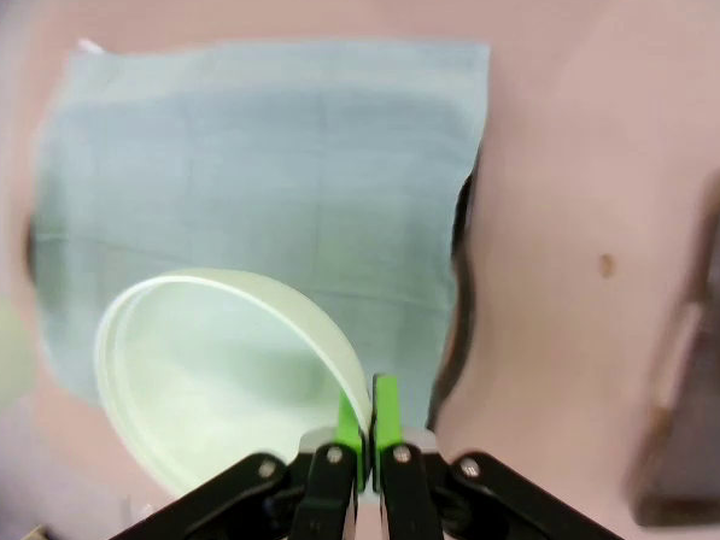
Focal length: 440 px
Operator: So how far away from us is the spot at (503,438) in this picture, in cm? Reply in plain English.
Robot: From the lens, the spot at (503,438) is about 30.7 centimetres away.
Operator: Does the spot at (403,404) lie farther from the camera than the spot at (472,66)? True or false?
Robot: true
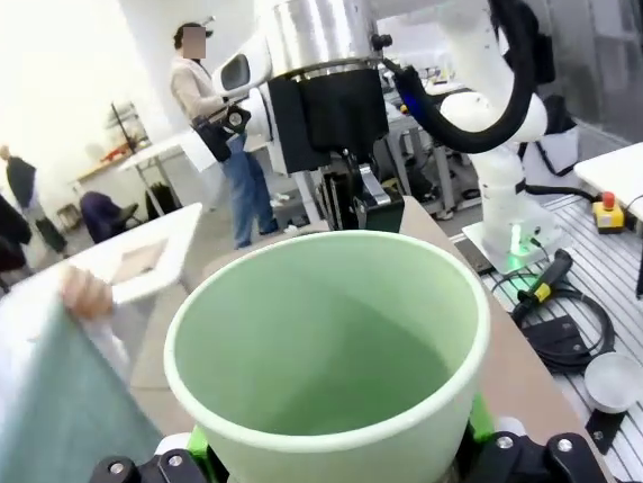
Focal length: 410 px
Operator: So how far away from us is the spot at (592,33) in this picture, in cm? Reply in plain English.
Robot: From the lens, the spot at (592,33) is about 259.3 centimetres away.
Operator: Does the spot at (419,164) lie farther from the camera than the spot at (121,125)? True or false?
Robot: false
